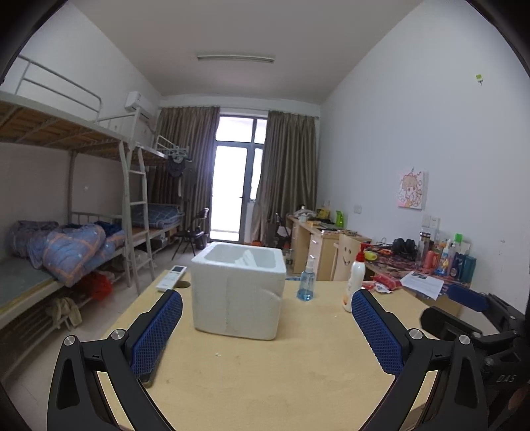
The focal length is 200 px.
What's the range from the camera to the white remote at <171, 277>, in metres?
0.573 m
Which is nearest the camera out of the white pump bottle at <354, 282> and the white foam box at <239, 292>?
the white foam box
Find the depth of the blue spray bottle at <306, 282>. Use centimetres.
57.4 cm
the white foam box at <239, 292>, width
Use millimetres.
174 mm
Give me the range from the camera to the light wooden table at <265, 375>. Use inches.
11.2 in
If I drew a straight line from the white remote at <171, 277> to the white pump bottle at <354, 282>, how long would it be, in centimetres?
53.7 cm
